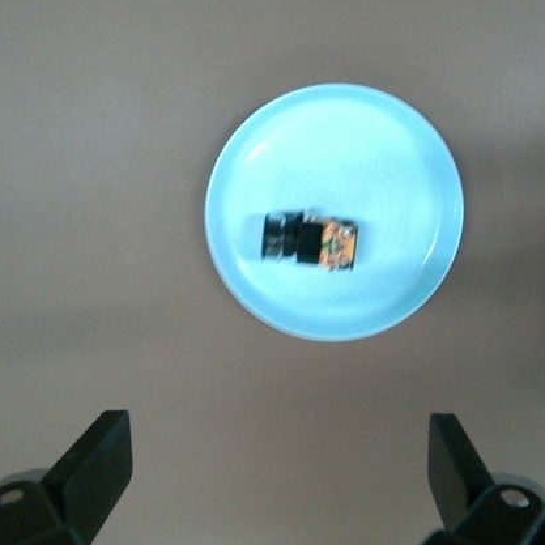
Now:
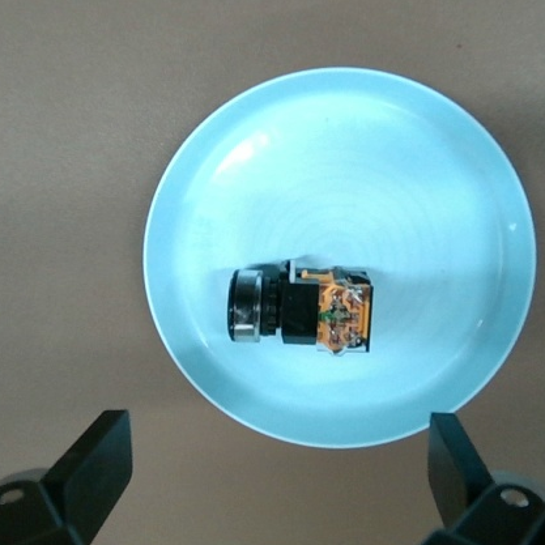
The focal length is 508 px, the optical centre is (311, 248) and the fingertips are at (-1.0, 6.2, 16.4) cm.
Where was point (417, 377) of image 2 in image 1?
[383, 293]
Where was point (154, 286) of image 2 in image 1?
[211, 221]
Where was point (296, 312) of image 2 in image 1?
[306, 241]
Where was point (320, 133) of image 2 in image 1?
[329, 126]
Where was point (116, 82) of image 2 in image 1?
[192, 84]
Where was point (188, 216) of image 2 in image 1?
[237, 176]
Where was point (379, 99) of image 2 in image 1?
[369, 106]
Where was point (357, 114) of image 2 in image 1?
[354, 115]
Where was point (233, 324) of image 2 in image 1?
[265, 247]
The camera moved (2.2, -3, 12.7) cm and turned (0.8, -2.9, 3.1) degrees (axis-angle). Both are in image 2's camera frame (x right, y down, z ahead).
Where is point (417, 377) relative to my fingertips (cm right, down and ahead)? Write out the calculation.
Same point in image 1: (383, 293)
Lens distortion: small
With the camera's turn undone = (383, 293) rotated by (-0.8, 2.9, -3.1) degrees = (412, 296)
Parallax in y = 296 - 377 = -81 px
Pixels from centre = 296 - 248 = 48 px
Depth = (focal length * move down - pixels from centre * move ahead) / parallax = (508 * (-3) - 48 * 12.7) / (-81) = (-1524 - 609.6) / (-81) = -2133.6 / (-81) = 26.3 cm
Right of the camera = (x - centre x) * depth / focal length = (417 - 311) * 26.3 / 508 = 5.5 cm
Down from the camera = (y - centre y) * depth / focal length = (377 - 248) * 26.3 / 508 = 6.7 cm
Offset = (right, down, depth) - fingertips = (5.5, 6.7, 26.3) - (-1.0, 6.2, 16.4) = (6.5, 0.5, 9.9) cm
Between the fingers? no
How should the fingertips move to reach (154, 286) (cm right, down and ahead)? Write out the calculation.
Same point in image 1: (211, 221)
Lens distortion: small
With the camera's turn undone = (211, 221) rotated by (-0.8, 2.9, -3.1) degrees = (236, 233)
Parallax in x = 236 - 154 = 82 px
Pixels from centre = 236 - 311 = -75 px
Depth = (focal length * move right - pixels from centre * move ahead) / parallax = (508 * 2.2 - (-75) * 12.7) / 82 = (1117.6 - (-952.5)) / 82 = 2070.1 / 82 = 25.2 cm
Right of the camera = (x - centre x) * depth / focal length = (154 - 311) * 25.2 / 508 = -7.8 cm
Down from the camera = (y - centre y) * depth / focal length = (286 - 248) * 25.2 / 508 = 1.9 cm
Offset = (right, down, depth) - fingertips = (-7.8, 1.9, 25.2) - (-1.0, 6.2, 16.4) = (-6.8, -4.3, 8.8) cm
Between the fingers? no
